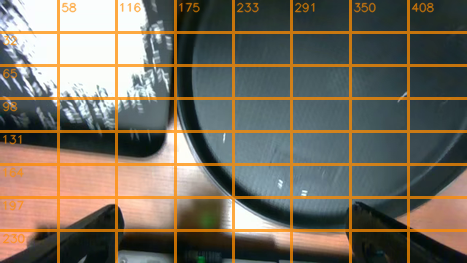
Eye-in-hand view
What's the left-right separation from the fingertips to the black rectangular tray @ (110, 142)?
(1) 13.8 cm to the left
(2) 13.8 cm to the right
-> (1)
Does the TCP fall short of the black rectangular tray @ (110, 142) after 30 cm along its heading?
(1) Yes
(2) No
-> (2)
